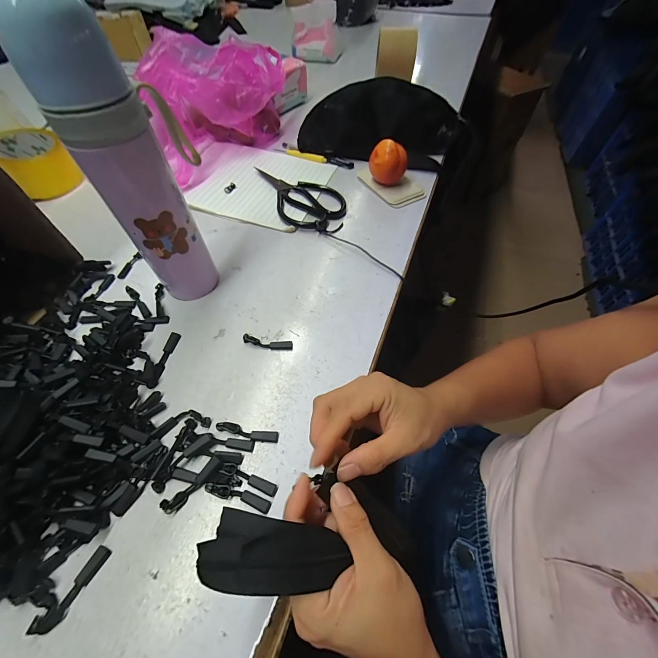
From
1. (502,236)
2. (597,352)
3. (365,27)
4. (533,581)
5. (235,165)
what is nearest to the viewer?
(533,581)

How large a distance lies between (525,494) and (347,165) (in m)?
0.508

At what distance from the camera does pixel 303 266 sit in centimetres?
38.6

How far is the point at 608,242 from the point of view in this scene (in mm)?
1351

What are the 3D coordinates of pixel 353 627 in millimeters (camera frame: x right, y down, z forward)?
(13, 159, 158)

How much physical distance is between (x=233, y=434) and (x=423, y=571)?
225 millimetres

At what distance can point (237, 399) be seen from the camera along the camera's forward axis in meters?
0.289

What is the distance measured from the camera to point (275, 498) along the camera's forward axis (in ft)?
0.790

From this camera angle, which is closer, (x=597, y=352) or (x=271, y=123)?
(x=597, y=352)

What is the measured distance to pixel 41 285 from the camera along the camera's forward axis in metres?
0.355

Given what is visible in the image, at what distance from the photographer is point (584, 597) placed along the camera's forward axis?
162 mm

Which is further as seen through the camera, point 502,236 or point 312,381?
point 502,236

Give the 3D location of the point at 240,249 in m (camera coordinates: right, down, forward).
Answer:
(-0.121, -0.108, 0.402)

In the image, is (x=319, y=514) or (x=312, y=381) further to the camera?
(x=312, y=381)

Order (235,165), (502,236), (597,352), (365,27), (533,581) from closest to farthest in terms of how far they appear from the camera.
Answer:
1. (533,581)
2. (597,352)
3. (235,165)
4. (365,27)
5. (502,236)

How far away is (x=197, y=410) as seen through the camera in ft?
0.920

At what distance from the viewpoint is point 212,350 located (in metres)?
0.318

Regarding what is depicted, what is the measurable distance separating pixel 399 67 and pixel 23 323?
2.639ft

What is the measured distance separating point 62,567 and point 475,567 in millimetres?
331

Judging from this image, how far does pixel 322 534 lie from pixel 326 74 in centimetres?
109.9

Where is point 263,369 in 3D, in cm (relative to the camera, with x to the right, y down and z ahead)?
(-6.8, 4.2, 30.6)

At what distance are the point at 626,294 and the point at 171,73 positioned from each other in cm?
164.2

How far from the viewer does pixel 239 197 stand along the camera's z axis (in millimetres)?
463
